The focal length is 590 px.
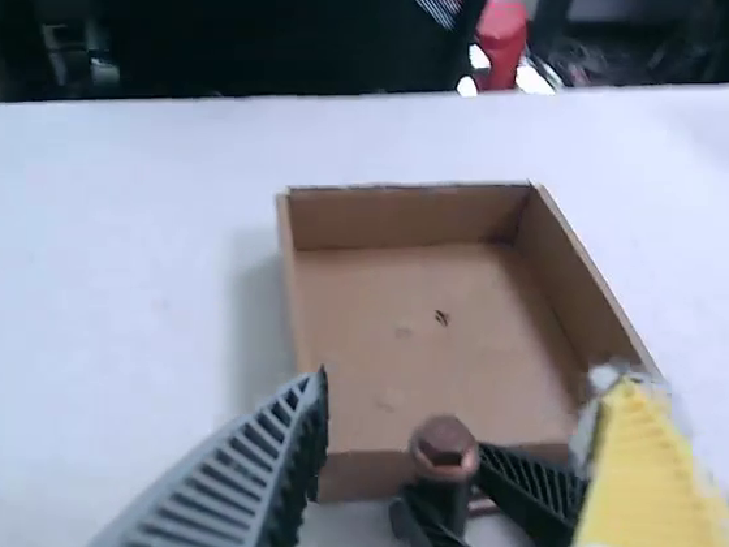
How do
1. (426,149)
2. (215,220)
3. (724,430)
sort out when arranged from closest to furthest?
(724,430) < (215,220) < (426,149)

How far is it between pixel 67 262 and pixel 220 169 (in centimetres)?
11.5

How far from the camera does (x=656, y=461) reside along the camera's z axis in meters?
0.101

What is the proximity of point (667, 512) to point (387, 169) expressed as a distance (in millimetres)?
337

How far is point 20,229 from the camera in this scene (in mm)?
329

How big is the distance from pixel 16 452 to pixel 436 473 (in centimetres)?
17.9

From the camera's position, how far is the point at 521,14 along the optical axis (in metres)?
1.357

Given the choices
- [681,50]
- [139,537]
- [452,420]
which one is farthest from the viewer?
[681,50]

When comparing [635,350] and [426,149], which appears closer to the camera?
[635,350]

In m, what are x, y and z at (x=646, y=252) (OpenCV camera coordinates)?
(0.178, -0.014, 0.375)

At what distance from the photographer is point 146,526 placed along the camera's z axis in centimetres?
8.3

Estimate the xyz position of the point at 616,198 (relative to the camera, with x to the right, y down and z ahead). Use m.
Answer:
(0.176, -0.052, 0.412)

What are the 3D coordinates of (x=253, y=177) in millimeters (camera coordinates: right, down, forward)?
(-73, -63, 385)

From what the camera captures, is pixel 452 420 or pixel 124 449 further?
pixel 124 449

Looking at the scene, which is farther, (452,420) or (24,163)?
(24,163)

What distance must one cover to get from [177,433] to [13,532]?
0.221 ft

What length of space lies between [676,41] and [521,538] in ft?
6.846

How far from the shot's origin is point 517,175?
41.9 cm

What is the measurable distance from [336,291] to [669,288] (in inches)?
7.89

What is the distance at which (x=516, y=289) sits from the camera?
33.6cm

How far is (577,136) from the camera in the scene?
0.466m

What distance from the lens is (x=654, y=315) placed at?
13.24 inches

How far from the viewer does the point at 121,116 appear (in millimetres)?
415
